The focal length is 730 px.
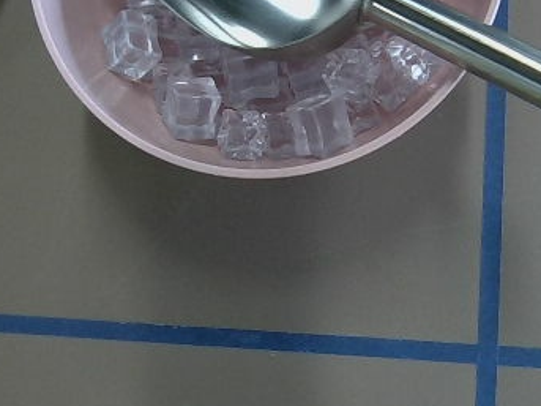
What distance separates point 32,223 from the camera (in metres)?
0.401

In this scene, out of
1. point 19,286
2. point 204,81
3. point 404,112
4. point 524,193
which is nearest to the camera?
point 404,112

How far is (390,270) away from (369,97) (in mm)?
97

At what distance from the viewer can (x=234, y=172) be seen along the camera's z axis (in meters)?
0.295

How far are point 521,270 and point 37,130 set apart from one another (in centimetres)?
27.0

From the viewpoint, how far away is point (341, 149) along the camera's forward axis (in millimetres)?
327

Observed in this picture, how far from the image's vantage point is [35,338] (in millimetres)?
396

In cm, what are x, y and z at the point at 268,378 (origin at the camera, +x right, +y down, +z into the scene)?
(-0.1, 9.1, 38.2)

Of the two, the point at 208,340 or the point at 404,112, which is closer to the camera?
the point at 404,112

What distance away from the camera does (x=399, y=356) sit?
375mm

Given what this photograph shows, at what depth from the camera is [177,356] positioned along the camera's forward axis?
0.388 meters

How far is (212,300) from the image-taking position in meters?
0.388

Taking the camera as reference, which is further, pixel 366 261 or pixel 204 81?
pixel 366 261

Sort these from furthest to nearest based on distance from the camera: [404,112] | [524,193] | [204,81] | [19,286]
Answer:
[19,286]
[524,193]
[204,81]
[404,112]

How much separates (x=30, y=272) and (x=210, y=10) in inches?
7.21

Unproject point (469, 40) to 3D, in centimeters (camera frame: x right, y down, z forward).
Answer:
(7.4, -6.1, 27.0)

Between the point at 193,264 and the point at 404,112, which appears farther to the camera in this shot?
the point at 193,264

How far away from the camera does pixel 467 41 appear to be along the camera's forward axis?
0.270m

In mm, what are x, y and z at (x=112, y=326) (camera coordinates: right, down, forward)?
(-84, 66, 392)

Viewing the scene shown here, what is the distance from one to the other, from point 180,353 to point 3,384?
9.8cm

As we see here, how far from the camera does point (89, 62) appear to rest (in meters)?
0.335

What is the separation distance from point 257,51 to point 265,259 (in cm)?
12.9

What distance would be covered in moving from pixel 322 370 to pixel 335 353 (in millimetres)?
11
